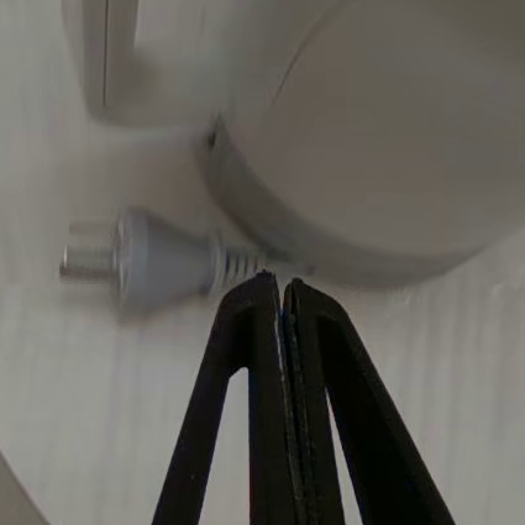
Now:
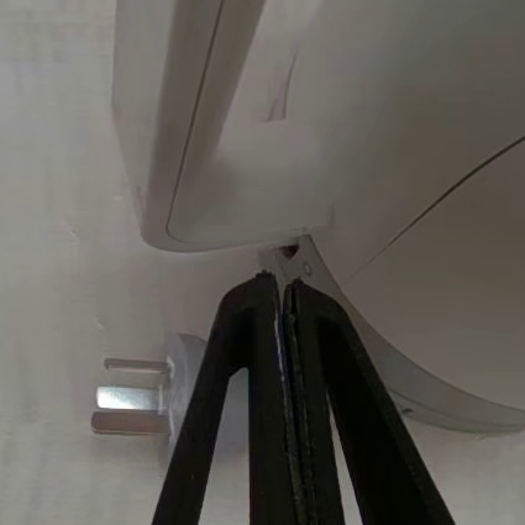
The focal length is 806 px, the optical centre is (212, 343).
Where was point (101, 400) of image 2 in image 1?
[67, 259]
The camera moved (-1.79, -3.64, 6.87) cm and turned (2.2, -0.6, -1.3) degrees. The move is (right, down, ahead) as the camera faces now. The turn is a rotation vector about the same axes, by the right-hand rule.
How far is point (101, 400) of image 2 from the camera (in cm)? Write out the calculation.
In image 1: (67, 259)
Lens distortion: small
Without the rotation = (67, 259) rotated by (-2.2, 0.6, 1.3) degrees = (78, 287)
Shift in y = 287 − 400 = -113 px
Pixels from centre = 287 − 343 = -56 px
Depth = (focal length × move down − pixels from centre × move ahead) ÷ shift = (806 × (-3.64) − (-56) × 6.87) ÷ (-113) = (-2933.84 − (-384.72)) ÷ (-113) = -2549.12 ÷ (-113) = 22.6 cm
